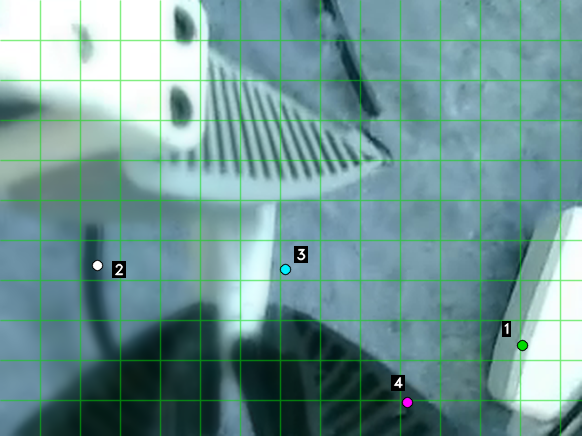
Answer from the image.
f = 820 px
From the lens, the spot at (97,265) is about 214 mm away.
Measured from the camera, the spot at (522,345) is 192 mm away.
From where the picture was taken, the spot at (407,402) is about 104 mm away.
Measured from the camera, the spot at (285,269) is 218 mm away.
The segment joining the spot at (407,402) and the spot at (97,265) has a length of 128 mm.
